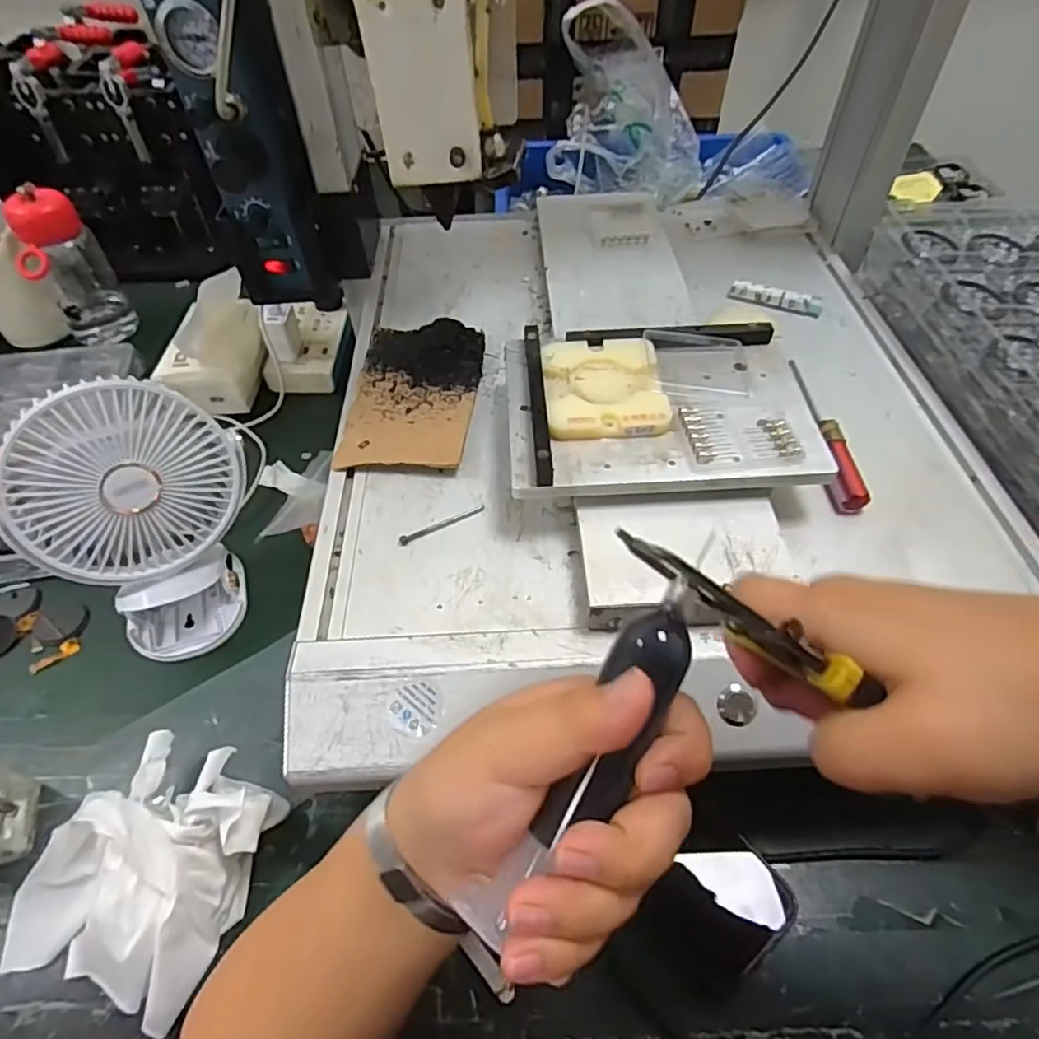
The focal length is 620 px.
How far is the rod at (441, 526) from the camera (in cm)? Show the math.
Opposite edges: (398, 543), (484, 509)
True span: about 6.0 cm
Span in the image = sqrt((484 - 398)^2 + (543 - 509)^2) = 92 px
Distance = focal length * true span / span in the image = 620 * 6.0 / 92 = 40.4 cm
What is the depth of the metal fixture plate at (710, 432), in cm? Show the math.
Opposite edges: (508, 439), (817, 424)
True span: about 20.6 cm
Span in the image = sqrt((817 - 508)^2 + (439 - 424)^2) = 309 px
Distance = focal length * true span / span in the image = 620 * 20.6 / 309 = 41.3 cm
